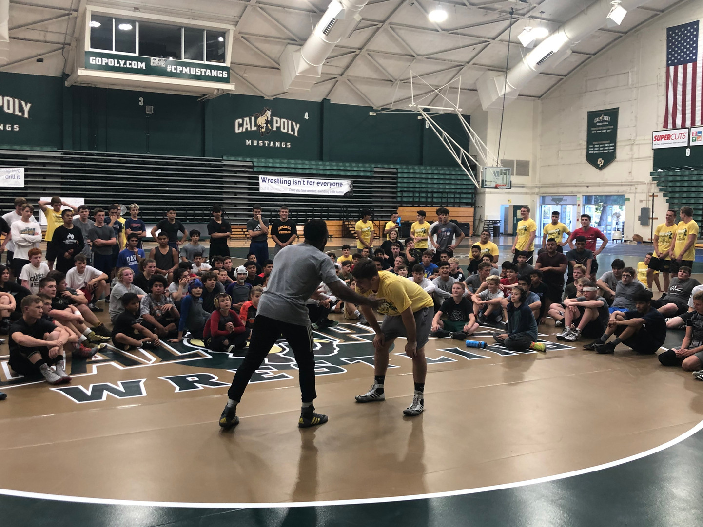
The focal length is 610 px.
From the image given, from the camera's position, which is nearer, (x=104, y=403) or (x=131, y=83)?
(x=104, y=403)

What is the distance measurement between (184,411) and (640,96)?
26000 mm

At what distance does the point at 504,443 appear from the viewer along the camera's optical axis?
4.72 metres

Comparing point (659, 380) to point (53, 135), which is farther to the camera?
point (53, 135)

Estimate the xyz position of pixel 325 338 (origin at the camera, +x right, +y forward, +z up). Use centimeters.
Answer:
(-36, 844, -104)

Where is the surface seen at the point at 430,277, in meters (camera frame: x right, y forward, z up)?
(1.28, 10.09, -0.23)

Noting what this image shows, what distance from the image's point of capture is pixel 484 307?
9.61m

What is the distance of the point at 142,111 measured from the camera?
2211cm

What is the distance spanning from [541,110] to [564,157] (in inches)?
108

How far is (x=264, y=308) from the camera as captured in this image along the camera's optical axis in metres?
4.68

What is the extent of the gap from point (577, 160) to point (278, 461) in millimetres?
27284

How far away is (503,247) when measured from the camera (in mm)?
22350

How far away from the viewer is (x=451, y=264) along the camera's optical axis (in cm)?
1039

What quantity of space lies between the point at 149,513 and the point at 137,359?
366 cm

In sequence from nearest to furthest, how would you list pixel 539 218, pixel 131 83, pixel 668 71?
1. pixel 131 83
2. pixel 668 71
3. pixel 539 218

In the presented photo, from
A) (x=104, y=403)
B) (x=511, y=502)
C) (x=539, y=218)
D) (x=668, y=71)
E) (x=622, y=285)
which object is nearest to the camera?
(x=511, y=502)

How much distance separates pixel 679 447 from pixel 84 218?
8522 mm

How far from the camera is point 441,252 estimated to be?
11510 millimetres

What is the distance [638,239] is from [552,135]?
11935mm

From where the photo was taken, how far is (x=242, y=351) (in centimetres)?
731

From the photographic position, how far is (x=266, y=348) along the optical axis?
15.5ft

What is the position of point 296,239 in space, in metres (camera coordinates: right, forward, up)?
(-1.01, 11.04, 0.43)
